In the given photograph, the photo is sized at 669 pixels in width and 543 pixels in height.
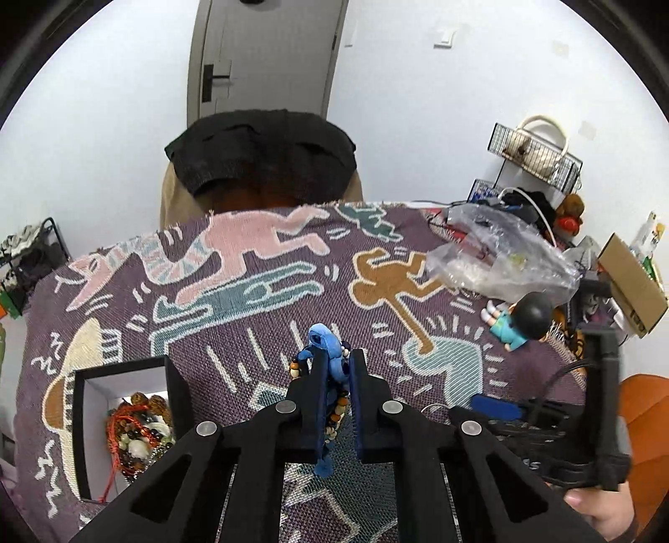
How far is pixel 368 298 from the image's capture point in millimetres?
329

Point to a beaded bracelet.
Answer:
[330, 364]

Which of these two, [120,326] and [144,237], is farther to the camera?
[144,237]

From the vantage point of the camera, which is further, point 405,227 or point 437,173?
point 437,173

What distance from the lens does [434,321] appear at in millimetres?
319

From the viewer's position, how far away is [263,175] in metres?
0.56

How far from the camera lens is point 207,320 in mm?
264

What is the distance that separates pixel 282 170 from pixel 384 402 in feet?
1.96

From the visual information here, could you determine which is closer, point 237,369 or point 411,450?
point 411,450

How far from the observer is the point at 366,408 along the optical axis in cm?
7.9

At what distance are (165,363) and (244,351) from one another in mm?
95

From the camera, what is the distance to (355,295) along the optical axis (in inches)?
12.98

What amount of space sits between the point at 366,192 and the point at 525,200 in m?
0.97

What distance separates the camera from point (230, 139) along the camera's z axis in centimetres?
46.8

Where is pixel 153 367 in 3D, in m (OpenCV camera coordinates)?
(-0.148, 0.063, 0.163)

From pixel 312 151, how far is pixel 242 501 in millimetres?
650

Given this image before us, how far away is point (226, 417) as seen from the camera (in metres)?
0.19

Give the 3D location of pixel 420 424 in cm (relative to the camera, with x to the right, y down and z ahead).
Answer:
(2.5, 4.0, 6.7)
